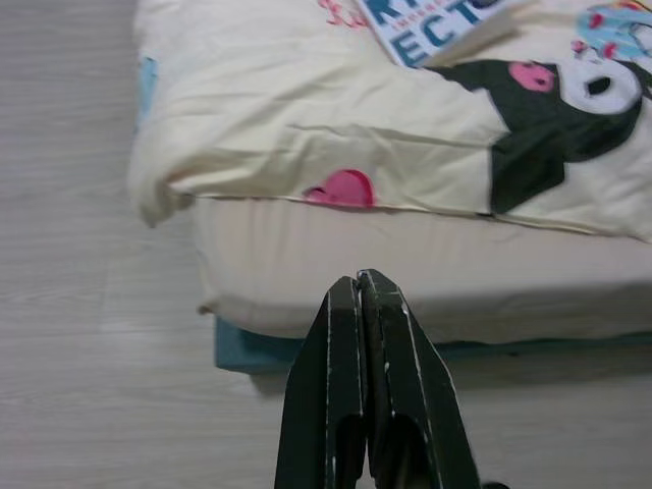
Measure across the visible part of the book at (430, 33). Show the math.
True span ~ 13.0 cm
Endpoints: (374, 33), (507, 33)
Span in the image = 507 - 374 = 133 px
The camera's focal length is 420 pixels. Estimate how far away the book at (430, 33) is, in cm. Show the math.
Distance = focal length * true span / span in the image = 420 * 13.0 / 133 = 41.1 cm
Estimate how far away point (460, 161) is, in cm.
36.1
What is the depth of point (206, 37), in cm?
39.9
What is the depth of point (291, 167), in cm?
38.3
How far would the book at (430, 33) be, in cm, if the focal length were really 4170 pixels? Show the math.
Distance = focal length * true span / span in the image = 4170 * 13.0 / 133 = 407.6 cm
